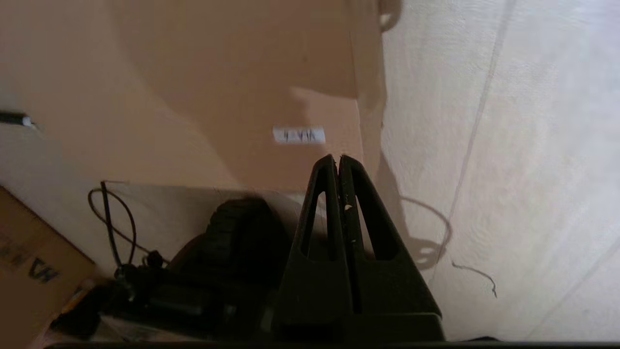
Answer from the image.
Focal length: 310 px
depth reading for the spot at (216, 257): 19.2 in
far object the spot at (171, 293) vs the spot at (538, 332): The spot at (538, 332)
depth at the spot at (225, 203): 21.3 in
depth of the spot at (258, 229): 21.1 in
depth reading for the spot at (208, 269): 19.0 in
the spot at (425, 265) distance from viewpoint: 22.3 in
